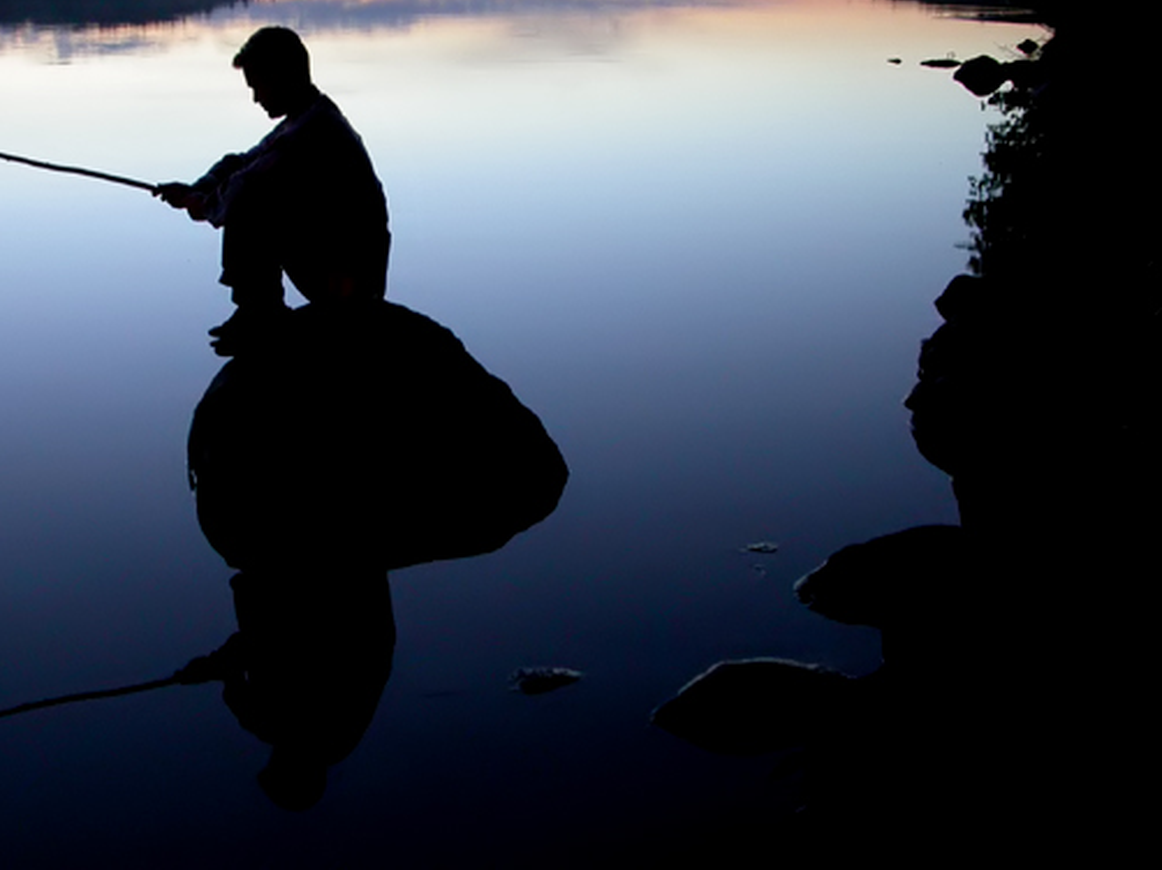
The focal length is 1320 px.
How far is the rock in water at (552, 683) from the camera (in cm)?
468.8
